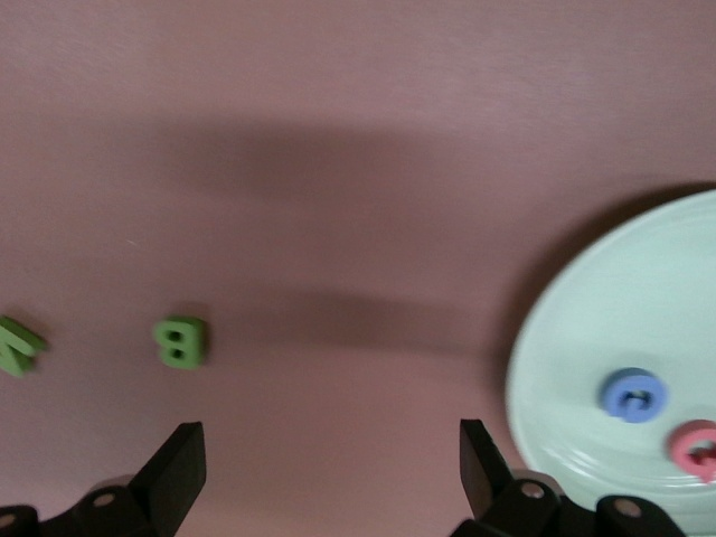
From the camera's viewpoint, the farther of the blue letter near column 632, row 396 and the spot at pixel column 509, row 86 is the blue letter near column 632, row 396.
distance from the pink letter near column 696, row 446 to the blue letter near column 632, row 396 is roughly 5.5 centimeters
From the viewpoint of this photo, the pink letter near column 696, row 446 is 24.5 centimeters away.
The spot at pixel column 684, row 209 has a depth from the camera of 19.6 centimeters.
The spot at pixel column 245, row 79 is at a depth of 20.8 centimeters.
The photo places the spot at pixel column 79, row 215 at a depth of 23.9 centimeters.
